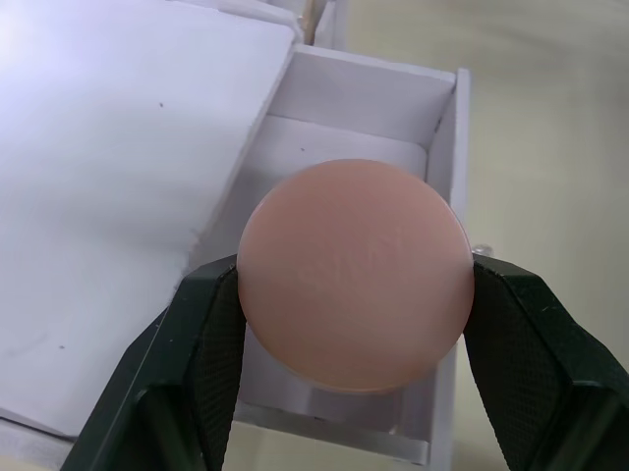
<question>Find the distance between pixel <187, 117> and the camera. Roughly is fine.</question>
<answer>14 centimetres</answer>
<question>Depth estimate for pixel <337, 436>, please. Roughly is fine.</question>
<answer>10 centimetres</answer>
<question>What's the depth to pixel <290, 268>? Roughly is fine.</question>
<answer>9 centimetres</answer>
